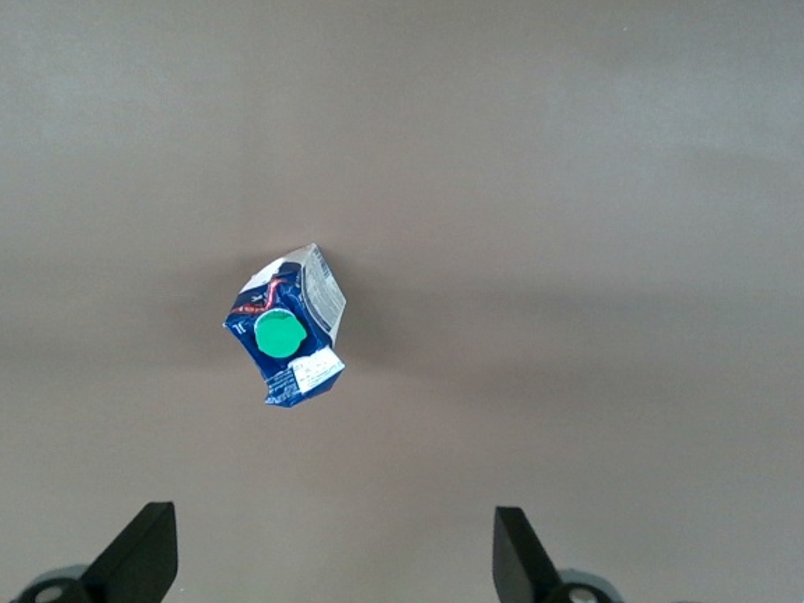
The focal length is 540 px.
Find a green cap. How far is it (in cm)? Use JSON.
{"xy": [281, 334], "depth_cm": 36.9}
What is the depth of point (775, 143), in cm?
54.3
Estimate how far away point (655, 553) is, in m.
0.68
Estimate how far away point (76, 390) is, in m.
0.57
